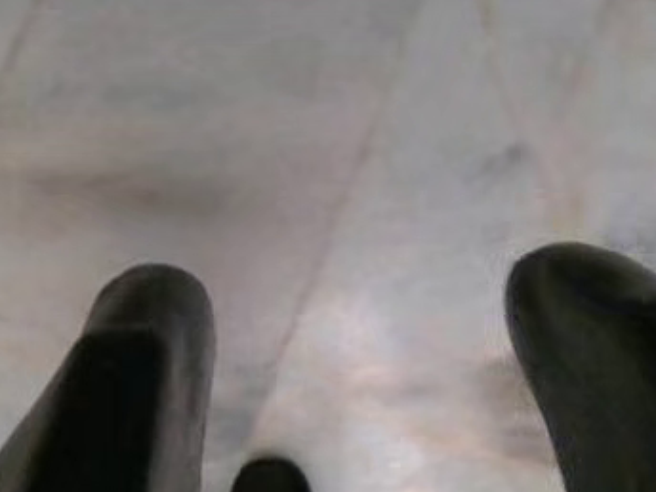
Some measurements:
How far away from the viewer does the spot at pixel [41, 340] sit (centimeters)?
Around 63 centimeters
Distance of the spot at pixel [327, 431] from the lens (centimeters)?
Around 62 centimeters
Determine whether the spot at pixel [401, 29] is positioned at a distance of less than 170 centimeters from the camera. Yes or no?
Yes
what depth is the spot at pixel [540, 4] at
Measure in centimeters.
Around 68 centimeters
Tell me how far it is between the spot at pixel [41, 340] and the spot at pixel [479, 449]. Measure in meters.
Around 0.37 meters
